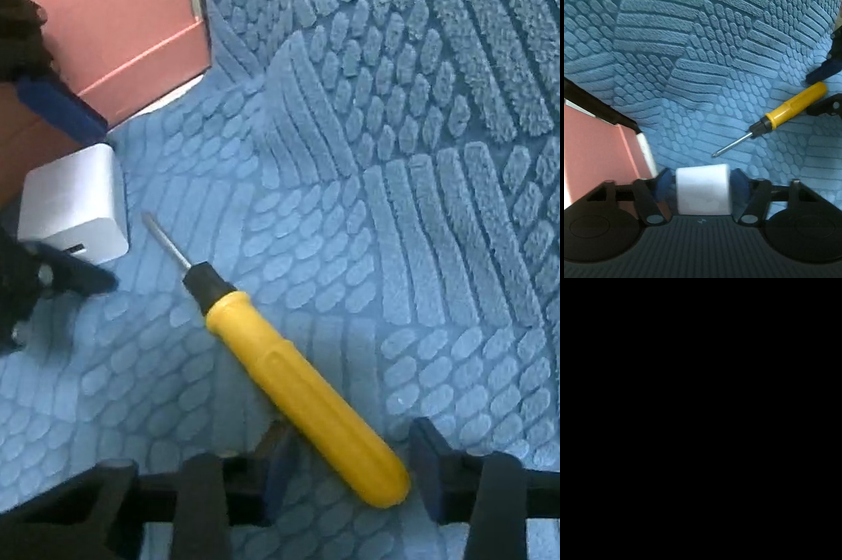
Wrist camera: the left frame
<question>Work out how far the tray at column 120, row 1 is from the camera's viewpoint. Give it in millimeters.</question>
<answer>Depth: 199 mm.</answer>
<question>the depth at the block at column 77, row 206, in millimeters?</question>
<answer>Maybe 188 mm.</answer>
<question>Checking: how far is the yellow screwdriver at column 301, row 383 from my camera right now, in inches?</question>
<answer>It's about 6.4 in away.</answer>
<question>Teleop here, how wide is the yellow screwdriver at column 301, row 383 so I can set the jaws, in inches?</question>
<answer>Something like 0.8 in.</answer>
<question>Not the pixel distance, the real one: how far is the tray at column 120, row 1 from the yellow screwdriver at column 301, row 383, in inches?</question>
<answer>About 8.4 in apart.</answer>
